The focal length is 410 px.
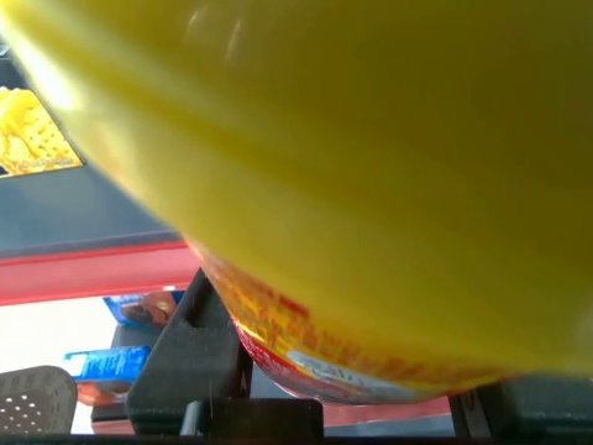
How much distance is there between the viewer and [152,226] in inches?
11.63

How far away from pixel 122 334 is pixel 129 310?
1.94 inches

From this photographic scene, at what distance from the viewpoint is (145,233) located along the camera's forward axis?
0.960 feet

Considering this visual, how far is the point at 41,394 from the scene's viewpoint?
0.270 m

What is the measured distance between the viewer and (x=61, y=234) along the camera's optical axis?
29.8 centimetres

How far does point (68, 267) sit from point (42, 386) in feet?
0.262

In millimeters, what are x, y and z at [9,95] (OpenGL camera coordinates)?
(-205, 90, -294)

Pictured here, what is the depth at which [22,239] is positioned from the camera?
0.978 ft

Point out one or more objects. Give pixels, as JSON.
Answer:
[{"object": "yellow-topped can", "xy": [382, 161]}]

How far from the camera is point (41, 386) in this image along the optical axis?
0.270m

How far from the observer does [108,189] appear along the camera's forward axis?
323 mm

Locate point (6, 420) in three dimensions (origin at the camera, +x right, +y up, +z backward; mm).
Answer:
(-192, -132, -270)

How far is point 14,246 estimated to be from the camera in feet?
0.966
